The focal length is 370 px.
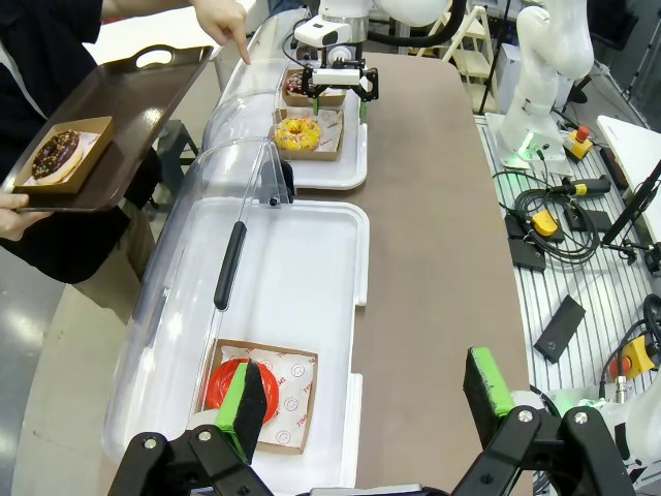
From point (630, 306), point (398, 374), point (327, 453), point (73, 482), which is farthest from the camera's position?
point (73, 482)

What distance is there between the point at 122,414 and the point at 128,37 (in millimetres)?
1445

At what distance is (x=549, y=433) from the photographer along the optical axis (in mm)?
86

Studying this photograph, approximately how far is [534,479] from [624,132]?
1.092m

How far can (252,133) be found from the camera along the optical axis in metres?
0.740

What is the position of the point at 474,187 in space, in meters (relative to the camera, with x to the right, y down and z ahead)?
(0.274, -0.124, 0.667)

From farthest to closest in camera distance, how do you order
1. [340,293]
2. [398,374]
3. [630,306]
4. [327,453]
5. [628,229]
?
[628,229] > [630,306] > [340,293] > [398,374] > [327,453]

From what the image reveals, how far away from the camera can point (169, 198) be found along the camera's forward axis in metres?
1.732

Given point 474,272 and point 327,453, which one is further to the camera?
point 474,272

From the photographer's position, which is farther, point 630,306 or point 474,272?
point 630,306

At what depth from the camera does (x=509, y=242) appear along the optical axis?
0.758 m

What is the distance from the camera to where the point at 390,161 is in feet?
2.297

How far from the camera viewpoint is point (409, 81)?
0.868 m

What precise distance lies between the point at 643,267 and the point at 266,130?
98.8 cm

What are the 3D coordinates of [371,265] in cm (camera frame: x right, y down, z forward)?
(6.4, 1.8, 57.6)

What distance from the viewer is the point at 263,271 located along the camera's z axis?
22.19 inches

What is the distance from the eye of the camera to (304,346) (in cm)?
49.9

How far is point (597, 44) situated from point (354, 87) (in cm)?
418.7

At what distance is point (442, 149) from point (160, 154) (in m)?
1.199

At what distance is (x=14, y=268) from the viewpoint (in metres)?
1.578

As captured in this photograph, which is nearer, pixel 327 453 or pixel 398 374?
pixel 327 453

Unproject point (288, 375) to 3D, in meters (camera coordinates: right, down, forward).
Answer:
(-0.053, 0.159, 0.468)

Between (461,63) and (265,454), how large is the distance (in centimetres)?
213.7
